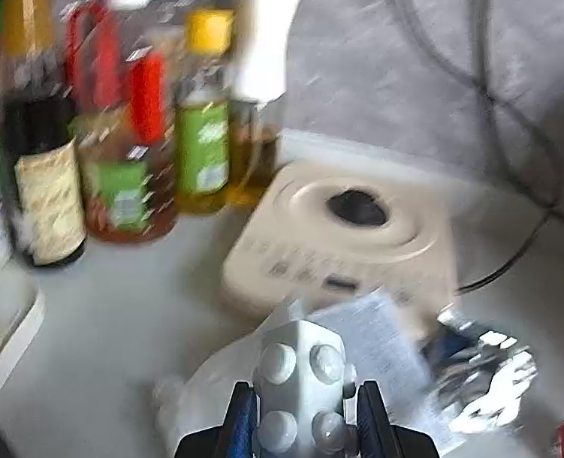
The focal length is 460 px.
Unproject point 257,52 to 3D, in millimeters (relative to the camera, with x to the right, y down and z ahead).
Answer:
(-23, -155, 385)

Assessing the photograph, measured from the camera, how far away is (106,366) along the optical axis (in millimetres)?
271

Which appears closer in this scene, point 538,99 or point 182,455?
point 182,455

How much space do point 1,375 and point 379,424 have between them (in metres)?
0.254

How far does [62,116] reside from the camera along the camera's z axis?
0.992 feet

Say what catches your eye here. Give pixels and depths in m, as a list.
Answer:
- silver blister pack (304, 411): 0.100 m

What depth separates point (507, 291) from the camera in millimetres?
379

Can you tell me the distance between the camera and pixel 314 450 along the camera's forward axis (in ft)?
0.316

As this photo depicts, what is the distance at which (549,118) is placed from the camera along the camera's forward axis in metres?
0.409

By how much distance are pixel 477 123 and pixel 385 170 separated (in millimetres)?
110

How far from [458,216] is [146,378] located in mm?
361

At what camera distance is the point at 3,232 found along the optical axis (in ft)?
1.069

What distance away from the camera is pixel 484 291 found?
1.230 ft

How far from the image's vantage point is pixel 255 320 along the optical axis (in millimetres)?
322

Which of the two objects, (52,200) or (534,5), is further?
(534,5)

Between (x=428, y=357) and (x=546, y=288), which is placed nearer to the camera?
(x=428, y=357)

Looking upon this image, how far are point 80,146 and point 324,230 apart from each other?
8.31 inches

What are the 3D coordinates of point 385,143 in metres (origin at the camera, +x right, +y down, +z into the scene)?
(0.108, -0.091, 0.473)
